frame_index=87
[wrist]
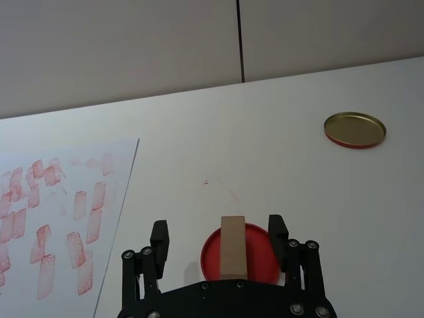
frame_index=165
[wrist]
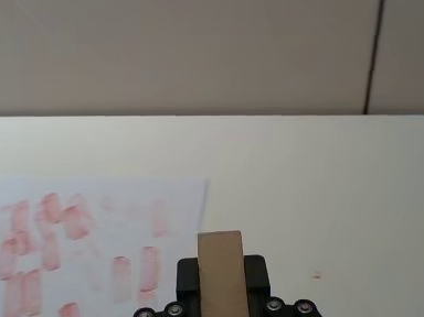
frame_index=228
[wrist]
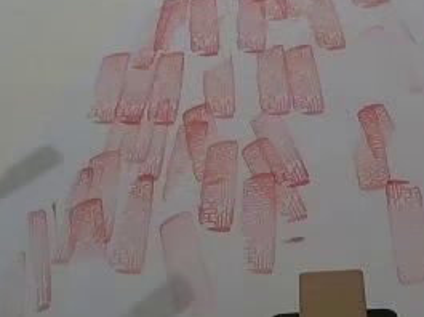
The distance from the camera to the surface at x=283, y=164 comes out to 0.25 meters.
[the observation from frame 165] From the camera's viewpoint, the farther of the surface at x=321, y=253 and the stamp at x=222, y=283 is the surface at x=321, y=253.
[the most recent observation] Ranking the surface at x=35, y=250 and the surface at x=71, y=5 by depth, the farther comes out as the surface at x=71, y=5.
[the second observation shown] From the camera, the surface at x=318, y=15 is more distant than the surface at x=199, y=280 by 0.23 meters.
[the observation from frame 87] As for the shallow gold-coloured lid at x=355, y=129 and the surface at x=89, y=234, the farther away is the shallow gold-coloured lid at x=355, y=129.
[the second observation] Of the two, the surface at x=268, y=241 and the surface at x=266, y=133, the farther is the surface at x=266, y=133.
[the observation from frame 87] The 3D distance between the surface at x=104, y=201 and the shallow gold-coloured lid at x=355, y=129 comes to 0.30 meters.
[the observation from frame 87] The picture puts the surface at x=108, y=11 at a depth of 0.35 meters.
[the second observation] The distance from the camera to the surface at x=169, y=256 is 0.33 meters.
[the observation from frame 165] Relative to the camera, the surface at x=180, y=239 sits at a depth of 0.34 meters.
